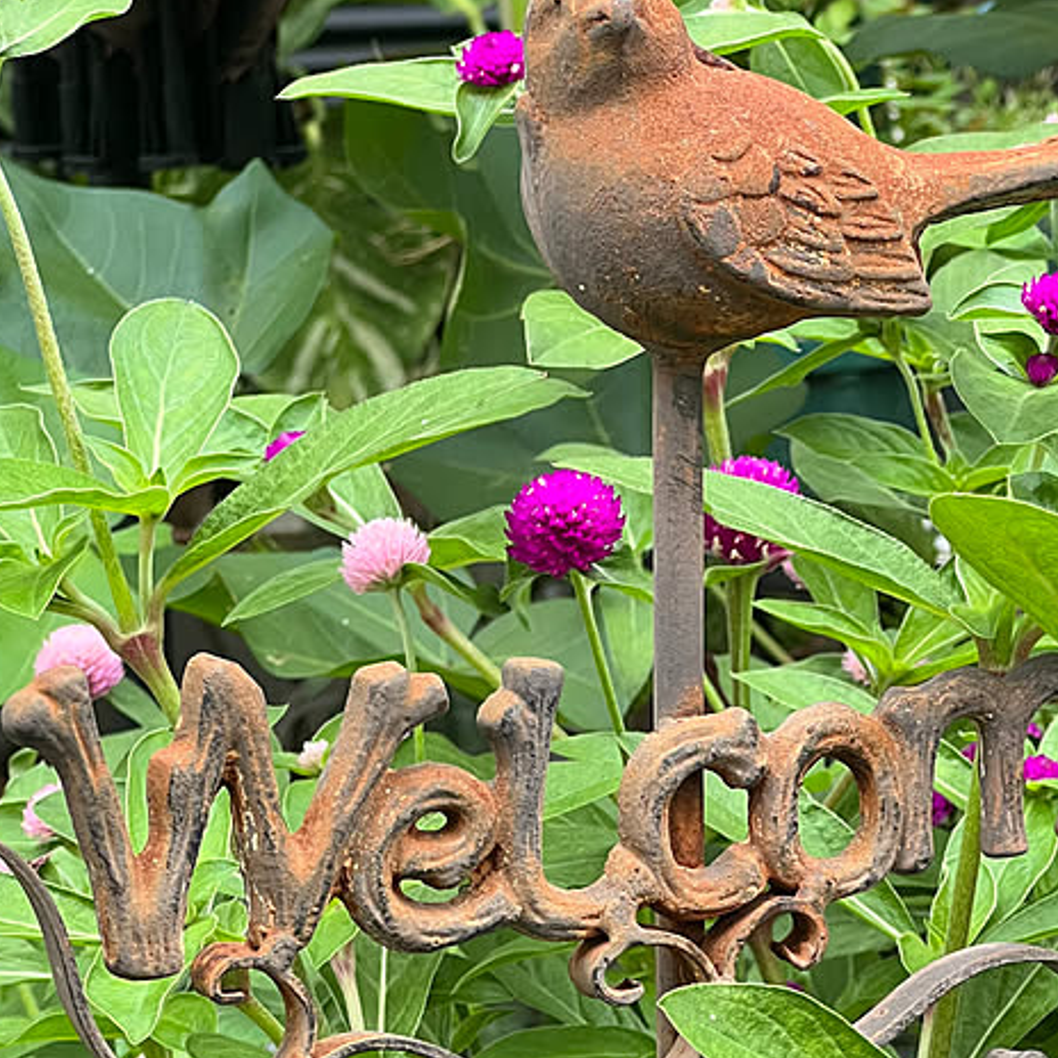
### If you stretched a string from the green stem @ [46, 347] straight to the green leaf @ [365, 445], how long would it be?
It comes to 8.9 cm.

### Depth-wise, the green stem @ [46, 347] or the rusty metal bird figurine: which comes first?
The rusty metal bird figurine is nearer.

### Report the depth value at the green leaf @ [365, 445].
Depth: 68.4 cm.

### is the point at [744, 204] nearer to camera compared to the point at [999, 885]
yes

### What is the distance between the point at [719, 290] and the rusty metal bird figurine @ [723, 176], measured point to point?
About 2.3 cm.

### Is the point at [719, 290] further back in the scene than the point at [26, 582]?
no

